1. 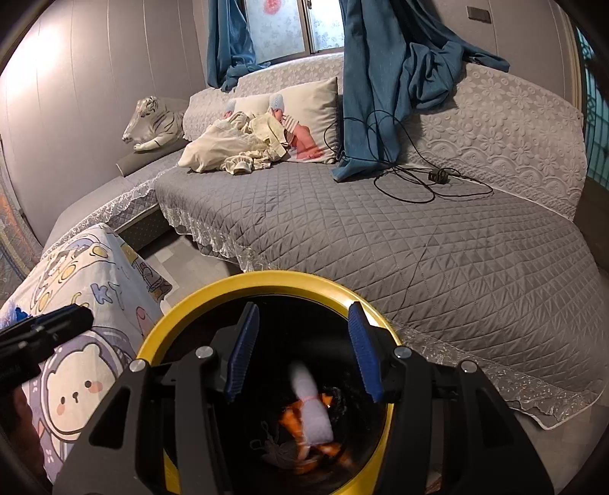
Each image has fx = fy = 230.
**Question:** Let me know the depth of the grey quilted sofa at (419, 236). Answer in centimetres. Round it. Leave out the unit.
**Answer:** 44

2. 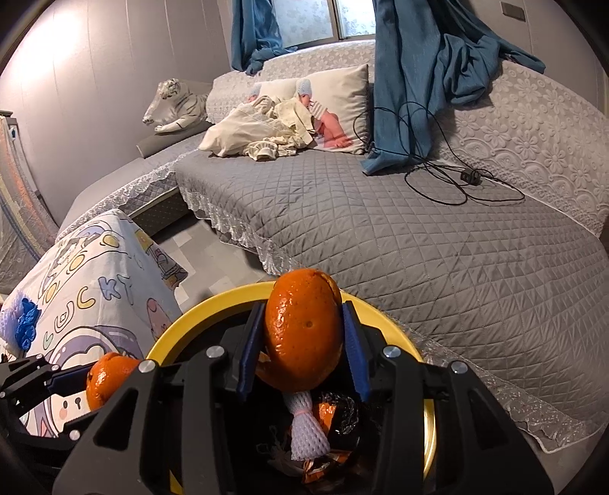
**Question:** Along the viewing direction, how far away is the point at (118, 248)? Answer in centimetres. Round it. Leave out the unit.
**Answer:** 37

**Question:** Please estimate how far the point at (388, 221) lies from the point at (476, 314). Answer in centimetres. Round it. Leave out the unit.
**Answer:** 25

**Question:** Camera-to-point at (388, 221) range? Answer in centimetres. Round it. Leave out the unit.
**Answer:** 45

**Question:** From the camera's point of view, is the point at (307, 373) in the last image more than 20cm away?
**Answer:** nope

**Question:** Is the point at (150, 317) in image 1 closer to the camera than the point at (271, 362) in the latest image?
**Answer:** nope

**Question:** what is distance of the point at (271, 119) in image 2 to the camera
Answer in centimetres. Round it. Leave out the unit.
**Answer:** 88

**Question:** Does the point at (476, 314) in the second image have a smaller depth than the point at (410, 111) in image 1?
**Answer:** yep

